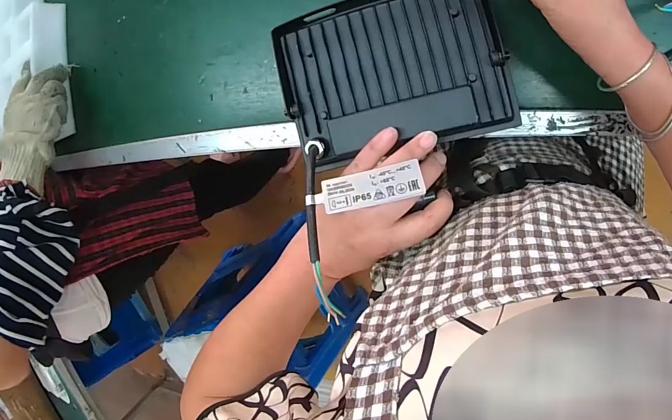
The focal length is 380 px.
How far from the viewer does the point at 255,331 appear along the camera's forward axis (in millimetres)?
326

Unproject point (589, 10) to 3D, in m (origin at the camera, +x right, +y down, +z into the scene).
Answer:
(0.144, -0.116, 0.161)

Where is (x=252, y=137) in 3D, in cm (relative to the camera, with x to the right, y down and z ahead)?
(-7.9, -6.7, 34.6)

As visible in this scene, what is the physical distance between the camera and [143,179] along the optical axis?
58.0 cm

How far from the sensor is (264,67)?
0.331 meters

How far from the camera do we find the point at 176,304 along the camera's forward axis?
1.643m

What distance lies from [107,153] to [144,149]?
69mm

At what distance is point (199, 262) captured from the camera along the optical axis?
150.3 cm

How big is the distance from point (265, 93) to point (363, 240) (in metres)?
0.164

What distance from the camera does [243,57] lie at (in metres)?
0.335

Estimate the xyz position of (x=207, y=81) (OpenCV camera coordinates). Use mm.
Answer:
(-132, -126, 352)

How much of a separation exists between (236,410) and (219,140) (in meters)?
0.248

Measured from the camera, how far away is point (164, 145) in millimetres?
381

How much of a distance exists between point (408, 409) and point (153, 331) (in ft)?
5.360

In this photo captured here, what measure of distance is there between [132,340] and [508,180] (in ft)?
5.312

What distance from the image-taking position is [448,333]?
0.168 metres

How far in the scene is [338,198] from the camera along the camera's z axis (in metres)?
0.262
